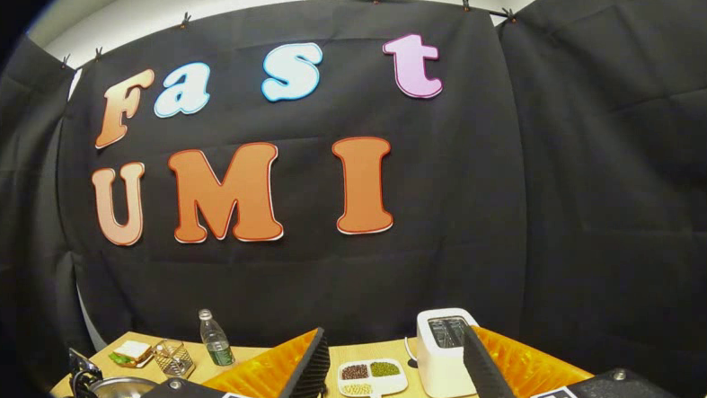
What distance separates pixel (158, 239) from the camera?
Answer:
It's about 754 millimeters away.
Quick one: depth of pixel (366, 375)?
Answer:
It's 530 millimeters away.
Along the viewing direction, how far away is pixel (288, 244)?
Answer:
Somewhere near 771 millimeters.
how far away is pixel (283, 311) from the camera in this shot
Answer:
Roughly 754 millimeters.
